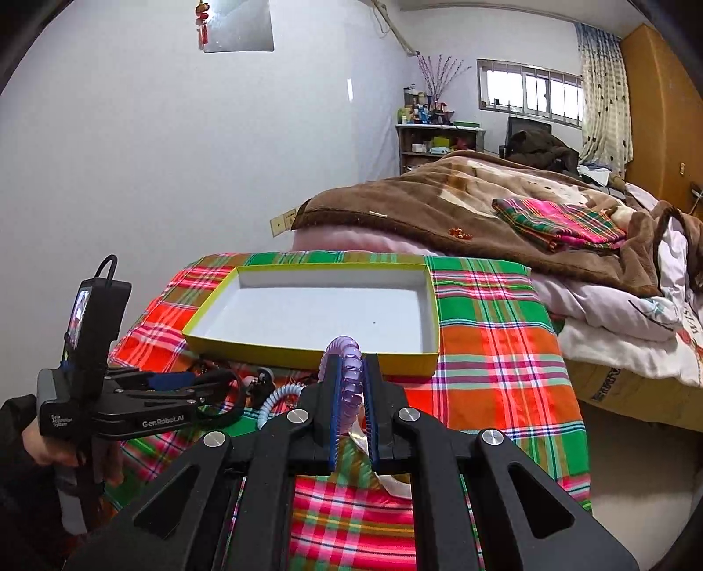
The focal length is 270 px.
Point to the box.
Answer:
(308, 347)

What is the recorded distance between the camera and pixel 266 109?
3.247 feet

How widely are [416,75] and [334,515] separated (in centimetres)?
292.9

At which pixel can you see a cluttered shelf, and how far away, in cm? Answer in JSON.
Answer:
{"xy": [435, 141], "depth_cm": 201.0}

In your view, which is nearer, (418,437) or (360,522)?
(418,437)

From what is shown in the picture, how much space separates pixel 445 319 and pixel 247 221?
107.8 cm

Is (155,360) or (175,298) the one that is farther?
(175,298)

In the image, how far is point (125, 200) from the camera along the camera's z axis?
633 millimetres

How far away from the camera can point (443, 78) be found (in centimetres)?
181.4

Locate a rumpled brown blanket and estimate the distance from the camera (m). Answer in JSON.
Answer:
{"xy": [440, 198], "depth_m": 0.645}

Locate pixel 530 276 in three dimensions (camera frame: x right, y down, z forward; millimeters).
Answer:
(345, -36, 430)

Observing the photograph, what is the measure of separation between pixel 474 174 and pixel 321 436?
1.13 meters

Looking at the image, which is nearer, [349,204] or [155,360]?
[155,360]

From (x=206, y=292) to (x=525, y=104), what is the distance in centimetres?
277.9

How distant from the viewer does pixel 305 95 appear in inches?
44.75

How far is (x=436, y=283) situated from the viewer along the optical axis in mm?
354

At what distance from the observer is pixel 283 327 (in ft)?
1.02

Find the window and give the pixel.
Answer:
(532,95)

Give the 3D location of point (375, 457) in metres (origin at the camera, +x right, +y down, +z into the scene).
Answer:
(0.007, 0.044, 0.064)

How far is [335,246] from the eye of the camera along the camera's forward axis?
562 millimetres

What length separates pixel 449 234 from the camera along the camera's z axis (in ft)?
1.78

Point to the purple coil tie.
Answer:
(347, 365)
